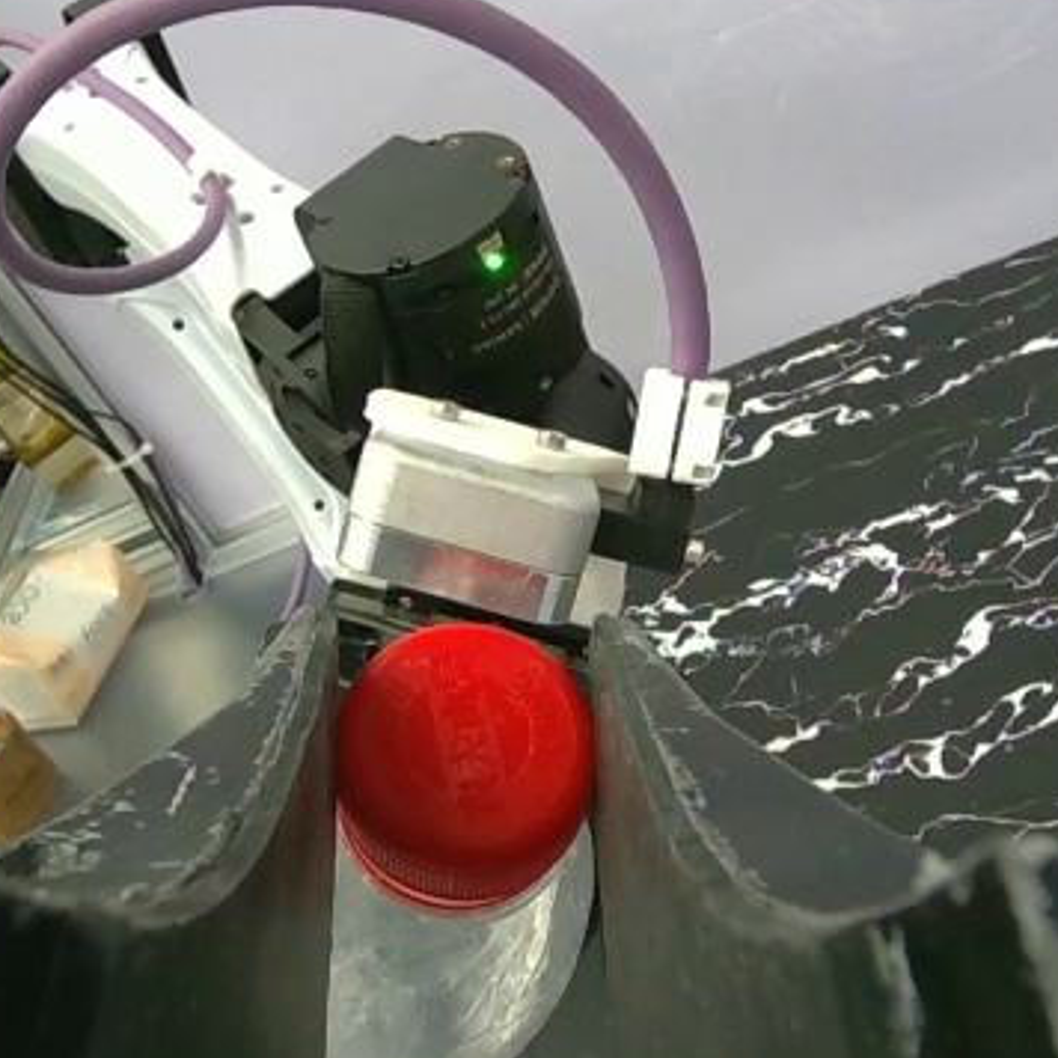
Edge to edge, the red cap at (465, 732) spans 2 cm.
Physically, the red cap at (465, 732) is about 3 cm in length.
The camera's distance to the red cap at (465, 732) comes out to 12 cm.
